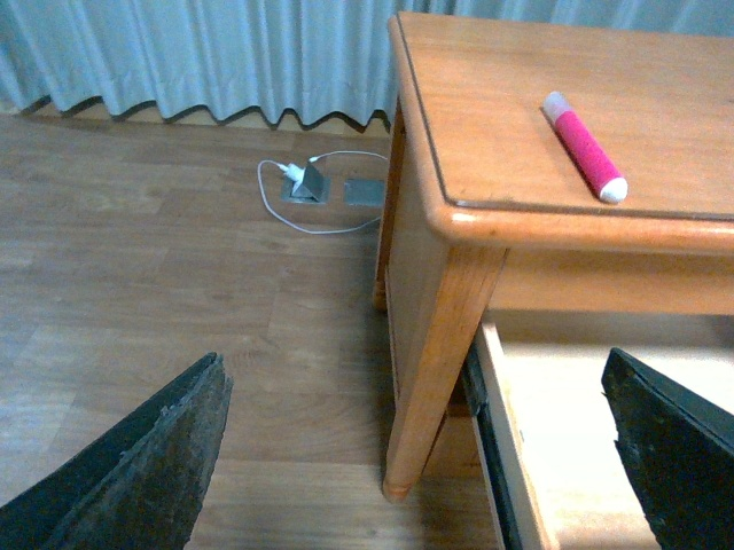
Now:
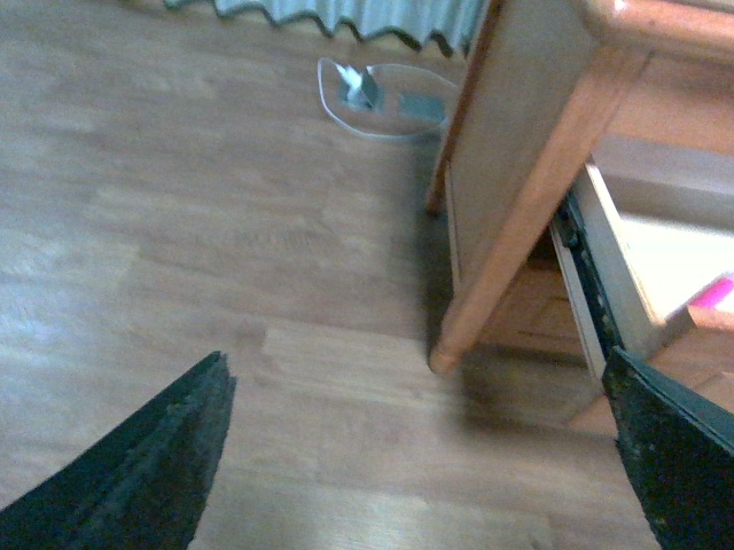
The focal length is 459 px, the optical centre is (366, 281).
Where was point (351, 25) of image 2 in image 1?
[294, 114]
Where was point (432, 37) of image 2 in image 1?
[375, 114]
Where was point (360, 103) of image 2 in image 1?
[305, 198]
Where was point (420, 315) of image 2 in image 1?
[373, 433]
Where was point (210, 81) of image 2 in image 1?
[153, 195]
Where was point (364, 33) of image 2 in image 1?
[306, 122]
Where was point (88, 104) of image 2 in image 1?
[28, 237]
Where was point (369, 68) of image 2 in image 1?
[313, 159]
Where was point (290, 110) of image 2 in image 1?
[235, 215]
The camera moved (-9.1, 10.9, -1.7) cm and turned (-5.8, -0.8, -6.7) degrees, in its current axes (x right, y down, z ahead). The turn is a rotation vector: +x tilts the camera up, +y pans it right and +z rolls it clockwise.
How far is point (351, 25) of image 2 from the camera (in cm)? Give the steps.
In image 1: (294, 114)
Lens distortion: small
With the camera's turn undone = (294, 114) rotated by (5.8, 0.8, 6.7) degrees = (321, 52)
Disparity in x = 321 - 351 = -30 px
Pixels from centre = 321 - 366 = -45 px
Depth = (focal length · move right - pixels from centre · move ahead) / disparity = (459 · (-9.1) - (-45) · (-1.7)) / (-30) = (-4176.9 - 76.5) / (-30) = -4253.4 / (-30) = 141.8 cm
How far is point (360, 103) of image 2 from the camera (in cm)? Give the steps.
In image 1: (305, 198)
Lens distortion: small
With the camera's turn undone = (305, 198) rotated by (5.8, 0.8, 6.7) degrees = (323, 143)
Disparity in y = 143 - 103 = 40 px
Pixels from centre = 143 - 281 = -138 px
Depth = (focal length · move down - pixels from centre · move ahead) / disparity = (459 · 10.9 - (-138) · (-1.7)) / 40 = (5003.1 - 234.6) / 40 = 4768.5 / 40 = 119.2 cm
